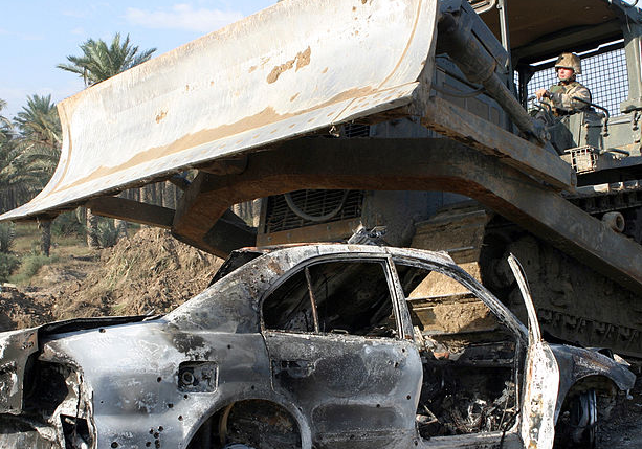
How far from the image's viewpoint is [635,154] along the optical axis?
799cm

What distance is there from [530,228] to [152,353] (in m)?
4.03

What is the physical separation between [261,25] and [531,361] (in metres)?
3.12

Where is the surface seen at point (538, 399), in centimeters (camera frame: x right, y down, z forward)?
(127, 102, 453)

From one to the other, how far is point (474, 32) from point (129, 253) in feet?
46.7

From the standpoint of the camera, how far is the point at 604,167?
26.7 feet

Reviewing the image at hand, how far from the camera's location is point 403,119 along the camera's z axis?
7.57m

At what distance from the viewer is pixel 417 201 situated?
7491mm

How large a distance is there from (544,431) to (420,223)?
3.11 metres

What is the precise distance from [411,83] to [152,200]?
95.6ft

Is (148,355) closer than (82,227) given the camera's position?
Yes

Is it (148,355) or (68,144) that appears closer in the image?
(148,355)

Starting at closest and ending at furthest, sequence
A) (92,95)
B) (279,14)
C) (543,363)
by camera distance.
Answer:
(543,363) < (279,14) < (92,95)

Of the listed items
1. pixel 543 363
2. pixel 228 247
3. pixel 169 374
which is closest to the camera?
pixel 169 374

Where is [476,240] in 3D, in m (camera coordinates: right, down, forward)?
(1.31, 0.13, 6.63)

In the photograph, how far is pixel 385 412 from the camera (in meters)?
4.40

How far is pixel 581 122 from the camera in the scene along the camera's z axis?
27.5 ft

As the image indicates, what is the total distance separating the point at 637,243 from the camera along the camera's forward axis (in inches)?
310

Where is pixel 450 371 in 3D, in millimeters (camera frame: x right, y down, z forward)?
(924, 1043, 5559)

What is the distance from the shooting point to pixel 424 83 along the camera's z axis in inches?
175

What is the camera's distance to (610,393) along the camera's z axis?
564 cm

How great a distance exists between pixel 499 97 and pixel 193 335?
3174 mm
